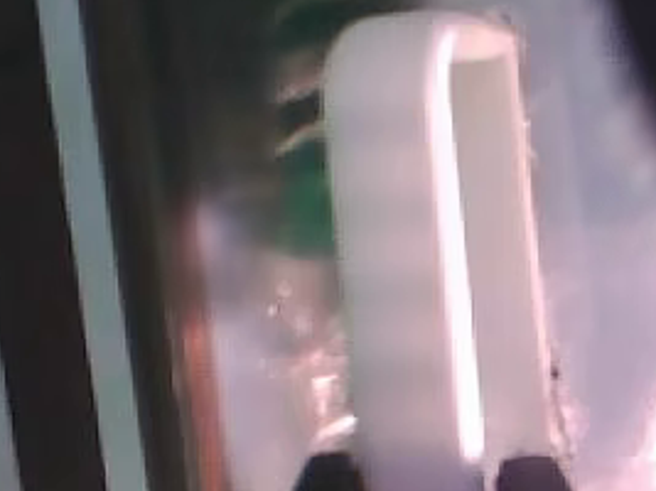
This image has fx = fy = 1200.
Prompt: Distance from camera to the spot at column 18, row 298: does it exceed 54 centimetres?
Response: nope

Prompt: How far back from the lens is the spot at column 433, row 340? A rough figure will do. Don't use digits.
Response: eleven centimetres

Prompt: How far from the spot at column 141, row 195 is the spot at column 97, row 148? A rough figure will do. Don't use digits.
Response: two centimetres

